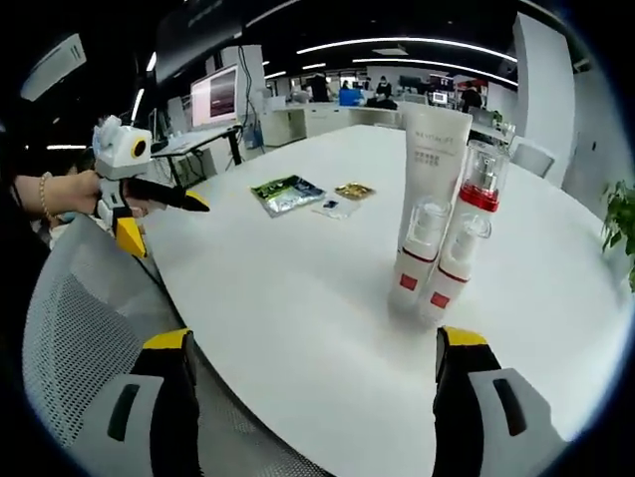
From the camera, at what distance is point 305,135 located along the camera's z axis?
364.3 cm

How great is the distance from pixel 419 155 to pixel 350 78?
19.862 ft

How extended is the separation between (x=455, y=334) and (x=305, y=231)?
26.8 cm

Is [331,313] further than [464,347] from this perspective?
Yes

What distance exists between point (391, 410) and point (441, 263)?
0.128 m

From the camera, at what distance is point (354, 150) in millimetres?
660

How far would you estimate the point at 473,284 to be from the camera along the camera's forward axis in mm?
211

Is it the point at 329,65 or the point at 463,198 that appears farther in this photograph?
the point at 329,65

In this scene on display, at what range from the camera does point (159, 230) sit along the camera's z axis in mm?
383

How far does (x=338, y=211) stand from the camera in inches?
14.27

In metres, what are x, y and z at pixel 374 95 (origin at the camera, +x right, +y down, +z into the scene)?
(0.860, -2.149, 2.561)

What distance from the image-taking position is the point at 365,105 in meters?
2.297

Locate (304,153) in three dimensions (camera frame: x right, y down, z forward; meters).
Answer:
(-0.043, -0.285, 0.666)

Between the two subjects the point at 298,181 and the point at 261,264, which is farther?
the point at 298,181

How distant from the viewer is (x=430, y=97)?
11.686 feet

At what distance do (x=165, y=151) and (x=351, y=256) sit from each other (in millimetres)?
740

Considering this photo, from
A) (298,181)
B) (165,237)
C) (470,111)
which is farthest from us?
(470,111)

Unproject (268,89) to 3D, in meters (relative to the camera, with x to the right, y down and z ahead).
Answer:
(-0.967, -2.993, 3.385)

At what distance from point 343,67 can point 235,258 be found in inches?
241.20

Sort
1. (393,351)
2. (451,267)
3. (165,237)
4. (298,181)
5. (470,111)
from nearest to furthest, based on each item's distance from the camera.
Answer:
(451,267) → (393,351) → (165,237) → (298,181) → (470,111)

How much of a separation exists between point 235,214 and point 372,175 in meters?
0.321

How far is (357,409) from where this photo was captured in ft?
0.427

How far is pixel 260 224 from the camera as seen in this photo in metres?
0.354
